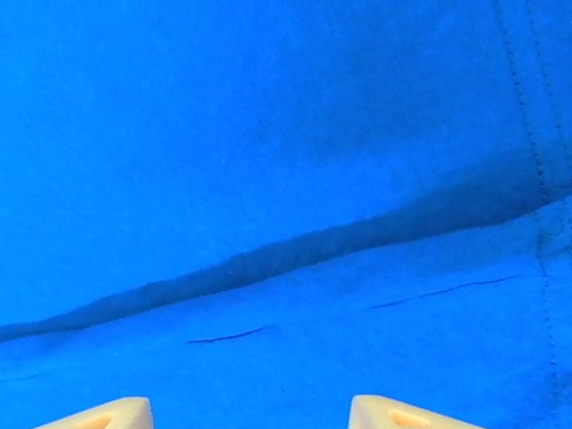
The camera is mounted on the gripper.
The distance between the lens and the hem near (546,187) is 0.13 meters.
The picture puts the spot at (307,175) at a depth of 0.14 meters.
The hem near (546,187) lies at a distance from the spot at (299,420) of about 0.10 meters.
